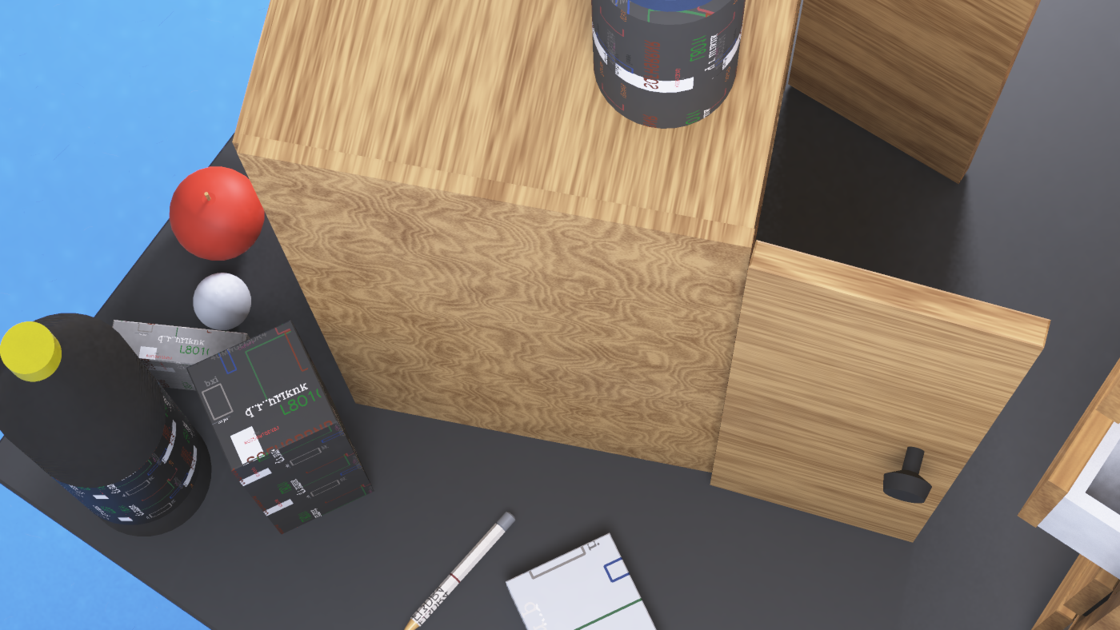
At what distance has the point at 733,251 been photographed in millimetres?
1017

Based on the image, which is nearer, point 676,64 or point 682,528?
point 676,64

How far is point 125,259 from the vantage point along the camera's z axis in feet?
7.865

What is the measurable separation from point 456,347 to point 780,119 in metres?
0.368

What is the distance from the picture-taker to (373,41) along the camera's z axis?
1.044m

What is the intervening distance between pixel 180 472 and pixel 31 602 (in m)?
0.976

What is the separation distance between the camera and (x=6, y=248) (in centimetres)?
240.5

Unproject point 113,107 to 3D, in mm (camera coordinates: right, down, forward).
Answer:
(-509, -237, 2451)

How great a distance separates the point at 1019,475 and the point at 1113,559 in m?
0.292

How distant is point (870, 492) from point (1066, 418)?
0.198 m

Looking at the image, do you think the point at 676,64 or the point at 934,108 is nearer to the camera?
the point at 676,64

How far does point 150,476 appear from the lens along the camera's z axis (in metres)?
1.339

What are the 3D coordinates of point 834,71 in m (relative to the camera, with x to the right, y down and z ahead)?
(0.188, -0.167, 1.474)

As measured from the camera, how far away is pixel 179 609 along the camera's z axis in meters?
2.281

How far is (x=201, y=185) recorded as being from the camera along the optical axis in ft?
4.825

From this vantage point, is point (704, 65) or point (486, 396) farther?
point (486, 396)

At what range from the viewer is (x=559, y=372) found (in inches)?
50.96
